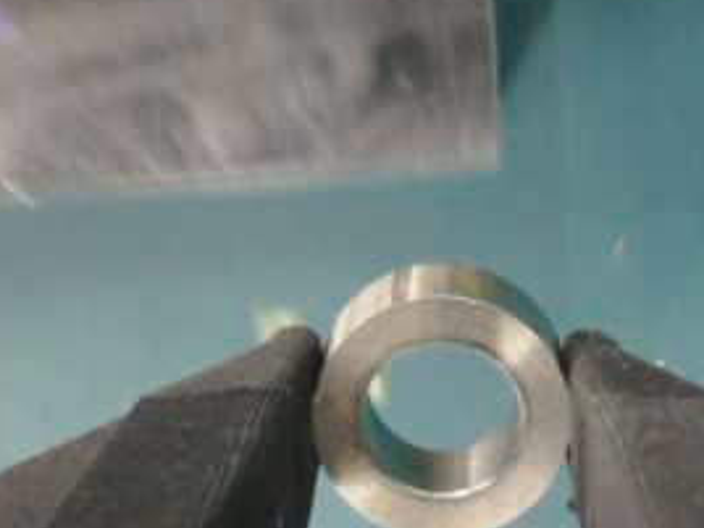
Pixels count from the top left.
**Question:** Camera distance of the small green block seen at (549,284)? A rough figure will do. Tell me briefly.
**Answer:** This photo doesn't show any small green block.

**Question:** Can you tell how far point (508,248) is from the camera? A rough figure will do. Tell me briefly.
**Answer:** Maybe 24 centimeters.

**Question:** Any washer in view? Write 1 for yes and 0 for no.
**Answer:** 1

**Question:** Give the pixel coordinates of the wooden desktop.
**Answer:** I can't spot any wooden desktop.

